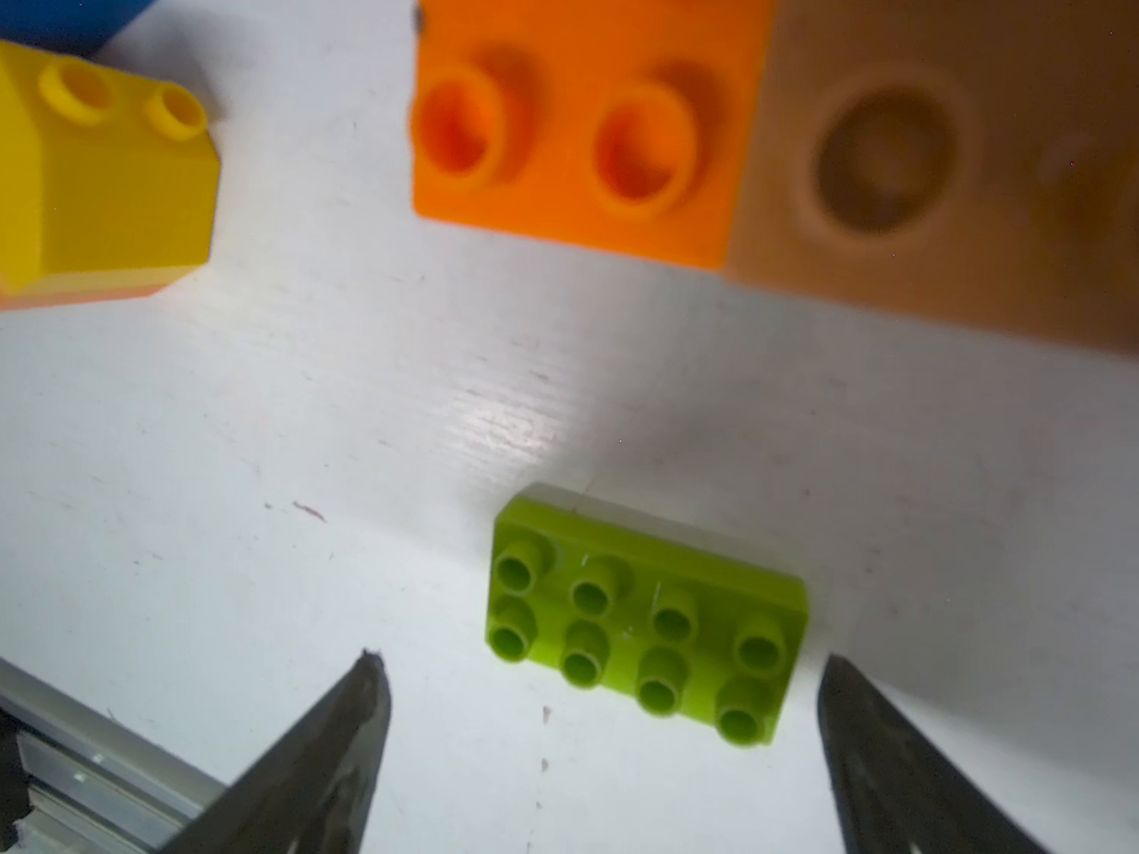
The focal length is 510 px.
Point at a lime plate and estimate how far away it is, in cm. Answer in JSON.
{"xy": [648, 635], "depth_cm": 10.1}
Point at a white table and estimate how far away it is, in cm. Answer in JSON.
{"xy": [217, 456], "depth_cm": 13.8}
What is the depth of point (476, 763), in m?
0.14
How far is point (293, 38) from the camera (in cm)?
10.2
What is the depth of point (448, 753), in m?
0.14
